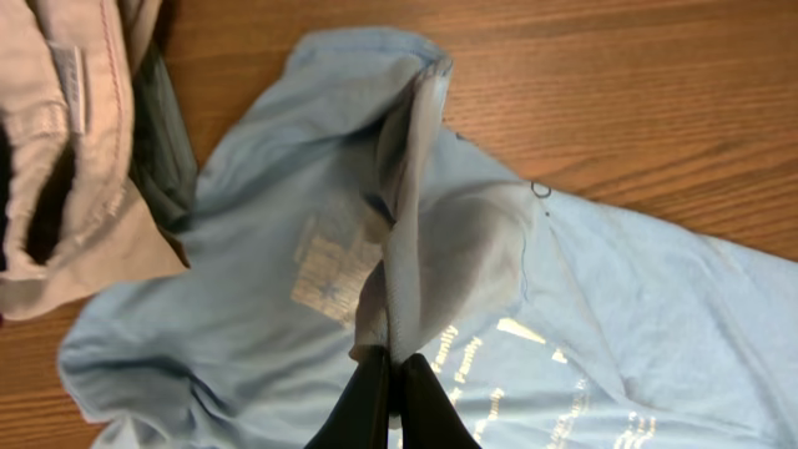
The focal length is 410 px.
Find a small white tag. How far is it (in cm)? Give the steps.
Position in the image: (67, 56)
Endpoints: (64, 46), (85, 125)
Apparent size = √((85 − 64)² + (125 − 46)²) = 82 px
Physical size ≈ 3.3 cm
Distance from the camera = focal length × physical size / apparent size = 410 × 3.3 / 82 = 16.5 cm
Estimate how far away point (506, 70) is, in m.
0.267
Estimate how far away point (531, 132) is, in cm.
27.6
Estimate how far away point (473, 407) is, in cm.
29.9
